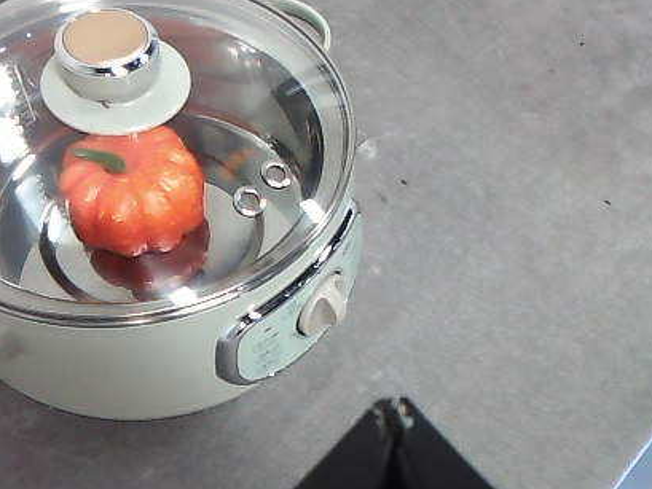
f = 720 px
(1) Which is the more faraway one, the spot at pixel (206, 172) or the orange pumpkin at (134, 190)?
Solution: The spot at pixel (206, 172)
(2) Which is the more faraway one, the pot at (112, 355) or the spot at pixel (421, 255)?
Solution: The spot at pixel (421, 255)
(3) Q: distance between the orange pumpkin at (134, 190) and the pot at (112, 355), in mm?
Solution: 101 mm
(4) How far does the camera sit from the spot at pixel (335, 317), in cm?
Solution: 40.7 cm
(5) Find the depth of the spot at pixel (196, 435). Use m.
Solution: 0.449 m
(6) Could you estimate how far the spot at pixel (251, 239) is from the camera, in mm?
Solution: 489 mm
